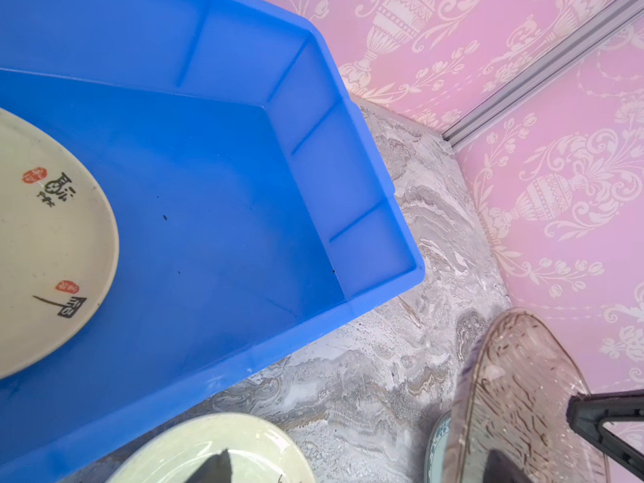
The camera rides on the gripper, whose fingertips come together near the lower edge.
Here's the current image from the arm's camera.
claw alignment to the plate seen at [4, 232]: left 19.2 centimetres / up 2.8 centimetres
fingertips to the plate seen at [4, 232] along approach axis: 10.9 centimetres
